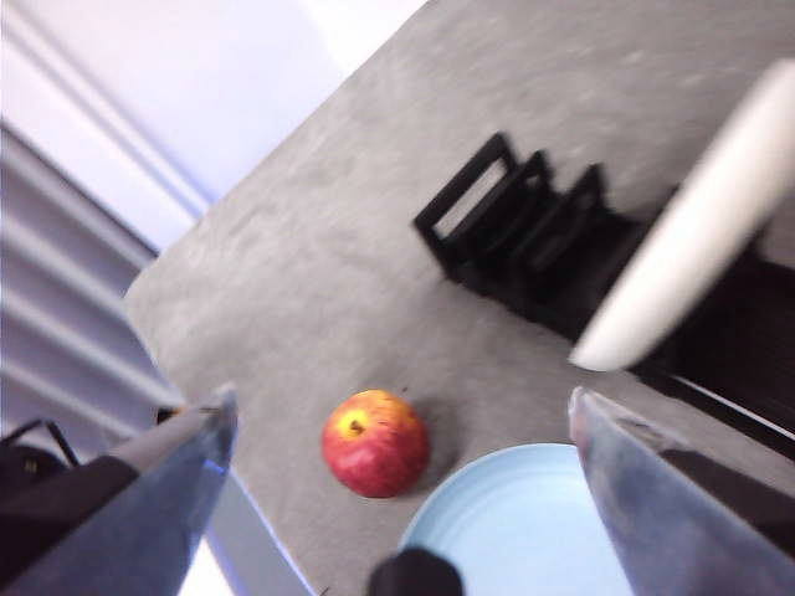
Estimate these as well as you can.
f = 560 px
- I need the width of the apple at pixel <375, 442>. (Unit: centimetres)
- Approx. 8 cm.
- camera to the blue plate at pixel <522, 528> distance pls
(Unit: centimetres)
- Approx. 36 cm.
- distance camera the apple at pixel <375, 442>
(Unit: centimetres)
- Approx. 38 cm.
